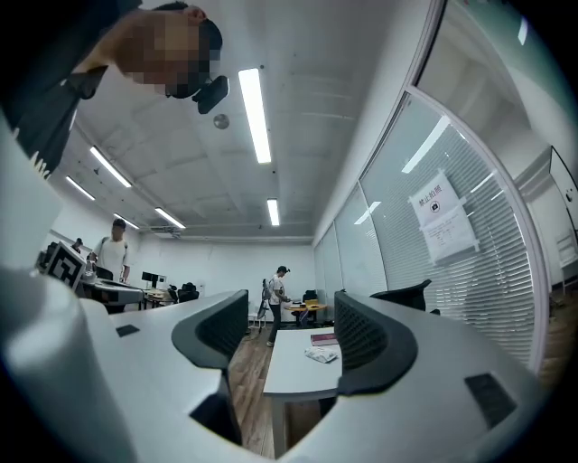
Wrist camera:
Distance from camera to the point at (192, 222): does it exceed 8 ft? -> Yes.
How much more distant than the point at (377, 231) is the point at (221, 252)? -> 11.4 ft.
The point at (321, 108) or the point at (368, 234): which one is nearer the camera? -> The point at (368, 234).
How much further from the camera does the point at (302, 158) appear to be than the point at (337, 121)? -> 2.7 ft.
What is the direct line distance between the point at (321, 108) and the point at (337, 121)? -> 1.2 ft.
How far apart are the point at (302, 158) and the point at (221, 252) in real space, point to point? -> 13.7 ft.
